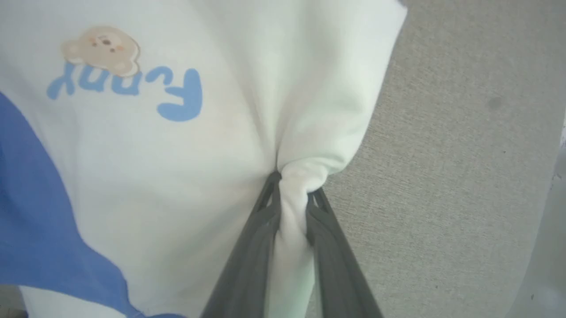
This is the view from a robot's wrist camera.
The camera depth at pixel (399, 109) is 16.2 cm.
The segment joining pixel (383, 129) and pixel (348, 212) has a length of 6.6 cm.
The estimated depth of pixel (348, 212) from the camera is 15.9 cm.
In the real scene, pixel (399, 109) and pixel (354, 179) are separated by 6.3 cm, point to point.
The photo places pixel (383, 129) at a depth of 16.1 cm.
